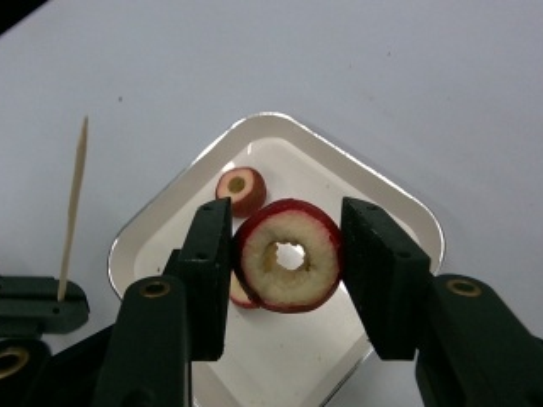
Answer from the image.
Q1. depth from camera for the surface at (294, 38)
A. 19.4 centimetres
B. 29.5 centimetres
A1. B. 29.5 centimetres

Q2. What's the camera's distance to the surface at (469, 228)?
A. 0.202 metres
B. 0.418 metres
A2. A. 0.202 metres

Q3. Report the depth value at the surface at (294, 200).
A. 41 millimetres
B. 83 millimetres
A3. B. 83 millimetres

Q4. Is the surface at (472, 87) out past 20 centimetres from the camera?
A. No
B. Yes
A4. B. Yes

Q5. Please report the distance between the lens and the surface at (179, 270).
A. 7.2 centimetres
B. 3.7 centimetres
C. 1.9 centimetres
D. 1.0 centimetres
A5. A. 7.2 centimetres

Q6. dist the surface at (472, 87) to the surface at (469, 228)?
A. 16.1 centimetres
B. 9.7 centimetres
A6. B. 9.7 centimetres

